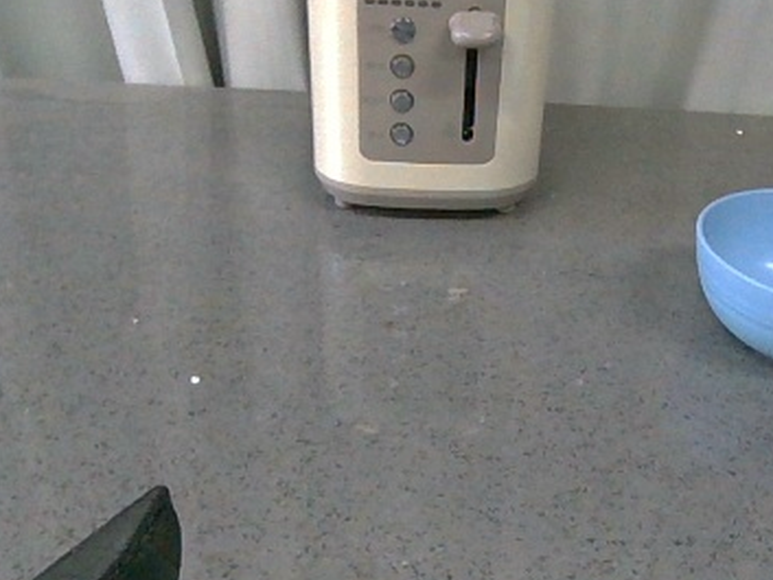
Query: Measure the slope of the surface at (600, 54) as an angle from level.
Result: 83 degrees
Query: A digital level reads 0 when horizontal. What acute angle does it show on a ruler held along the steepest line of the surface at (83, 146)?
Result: 0 degrees
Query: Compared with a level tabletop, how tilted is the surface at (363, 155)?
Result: 89 degrees
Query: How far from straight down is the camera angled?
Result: 61 degrees
